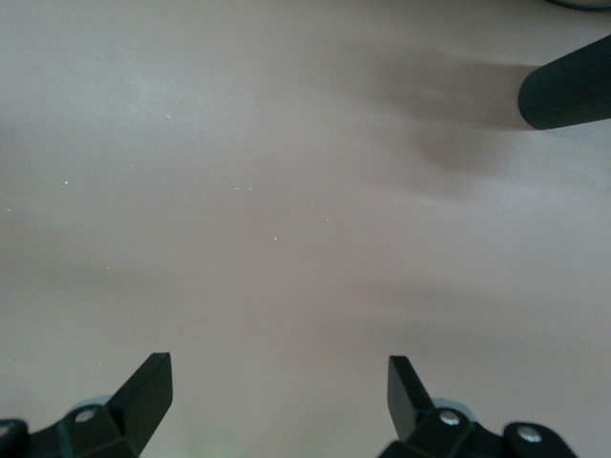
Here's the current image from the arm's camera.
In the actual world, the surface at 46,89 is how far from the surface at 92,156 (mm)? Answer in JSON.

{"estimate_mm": 117}

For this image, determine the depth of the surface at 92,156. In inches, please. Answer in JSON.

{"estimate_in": 22}

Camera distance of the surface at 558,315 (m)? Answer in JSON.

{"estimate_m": 0.63}

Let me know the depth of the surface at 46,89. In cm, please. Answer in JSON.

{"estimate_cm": 55}

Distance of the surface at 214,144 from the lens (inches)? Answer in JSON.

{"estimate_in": 22}

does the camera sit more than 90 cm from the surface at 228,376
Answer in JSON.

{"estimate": false}

